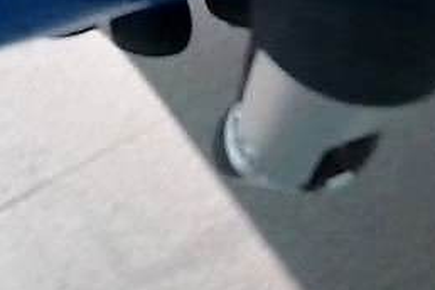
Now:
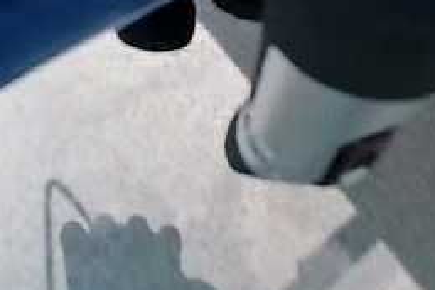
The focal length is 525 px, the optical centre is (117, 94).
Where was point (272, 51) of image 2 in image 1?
on the gripper
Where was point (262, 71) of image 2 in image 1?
on the gripper
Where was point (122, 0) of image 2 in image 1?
on the gripper
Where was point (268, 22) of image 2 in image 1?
on the gripper
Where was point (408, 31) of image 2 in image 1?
on the gripper
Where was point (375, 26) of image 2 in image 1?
on the gripper
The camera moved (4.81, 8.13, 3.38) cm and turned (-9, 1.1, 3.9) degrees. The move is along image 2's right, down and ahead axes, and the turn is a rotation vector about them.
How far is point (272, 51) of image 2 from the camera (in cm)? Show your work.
Match in image 1: it moves with the camera, so can't triangulate
Estimated depth ~ 6.5 cm
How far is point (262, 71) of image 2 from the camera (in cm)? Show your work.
Match in image 1: it moves with the camera, so can't triangulate
Estimated depth ~ 7.0 cm
